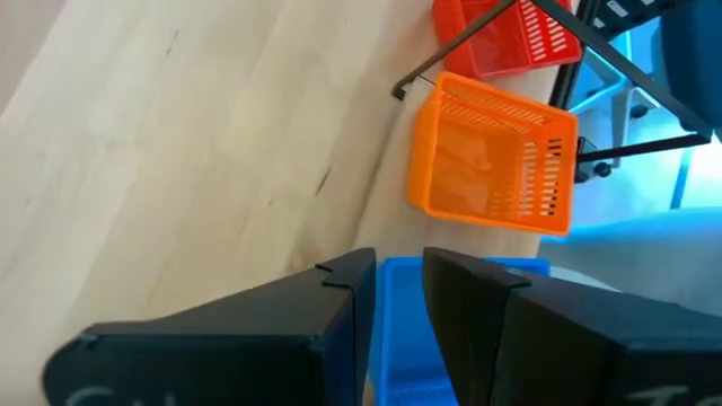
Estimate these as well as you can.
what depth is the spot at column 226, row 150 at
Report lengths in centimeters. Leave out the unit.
32.2

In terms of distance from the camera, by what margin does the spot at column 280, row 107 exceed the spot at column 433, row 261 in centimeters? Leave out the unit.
24.5

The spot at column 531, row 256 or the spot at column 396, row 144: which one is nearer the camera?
spot at column 396, row 144

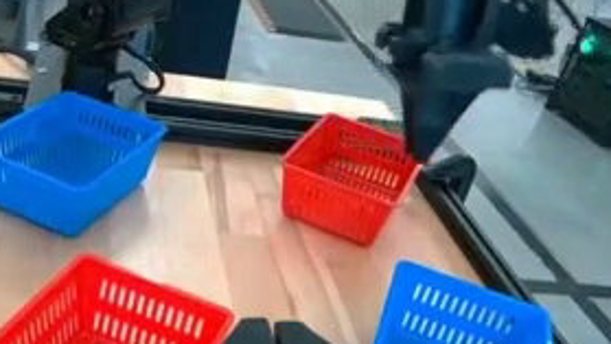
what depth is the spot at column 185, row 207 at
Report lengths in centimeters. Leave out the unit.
64.3

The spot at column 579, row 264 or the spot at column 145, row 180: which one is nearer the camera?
spot at column 145, row 180

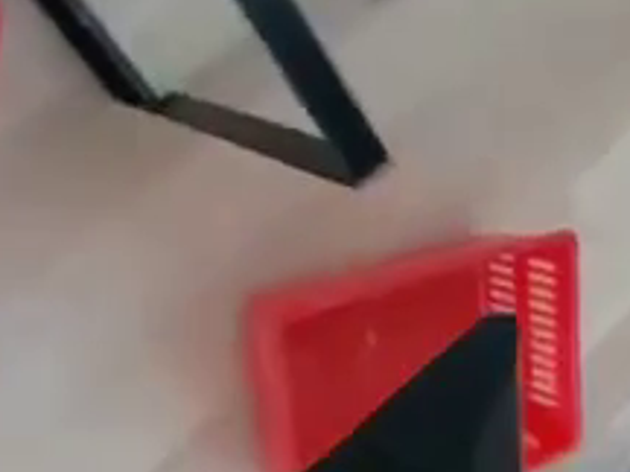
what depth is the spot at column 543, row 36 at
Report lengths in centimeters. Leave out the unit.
44.9

